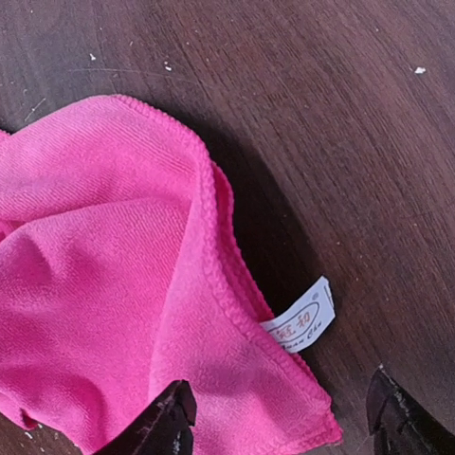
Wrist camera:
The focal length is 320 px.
(1) How far is the white label at 300,322 from the end effector fingertips? Round it.
Solution: About 3cm
